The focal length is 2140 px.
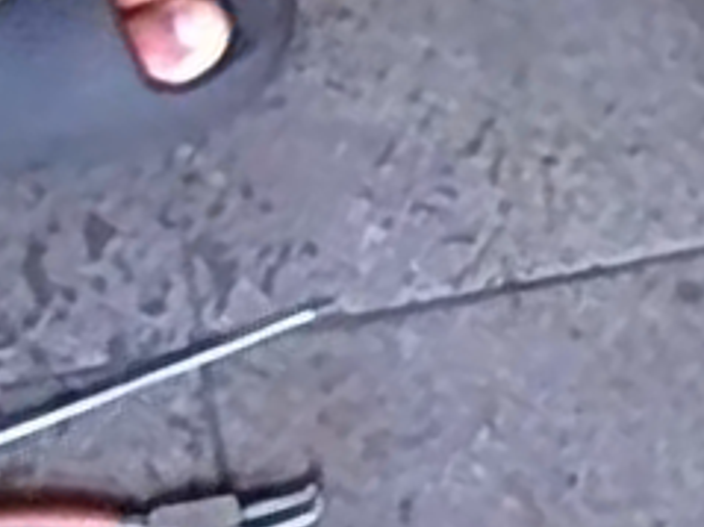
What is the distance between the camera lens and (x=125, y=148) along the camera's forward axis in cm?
72.9

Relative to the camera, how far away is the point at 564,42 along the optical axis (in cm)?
74.3

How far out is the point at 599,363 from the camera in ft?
2.284

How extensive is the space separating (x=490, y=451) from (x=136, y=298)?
129 mm

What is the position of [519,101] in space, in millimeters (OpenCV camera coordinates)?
(58, -56, 736)

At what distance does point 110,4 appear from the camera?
714mm

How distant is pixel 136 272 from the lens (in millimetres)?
717

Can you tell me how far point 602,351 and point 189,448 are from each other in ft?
0.452

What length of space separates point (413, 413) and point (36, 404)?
12.3cm

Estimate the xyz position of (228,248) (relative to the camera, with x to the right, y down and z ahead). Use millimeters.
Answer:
(-41, -5, 718)

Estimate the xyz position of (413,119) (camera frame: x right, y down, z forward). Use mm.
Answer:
(21, -50, 734)

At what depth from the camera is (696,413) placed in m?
0.689

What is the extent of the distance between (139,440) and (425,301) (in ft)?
0.341

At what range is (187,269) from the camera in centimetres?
71.6

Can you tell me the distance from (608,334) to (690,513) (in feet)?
0.213

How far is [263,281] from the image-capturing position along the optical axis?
713mm

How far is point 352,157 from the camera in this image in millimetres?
729

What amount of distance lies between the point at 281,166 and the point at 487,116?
73 millimetres
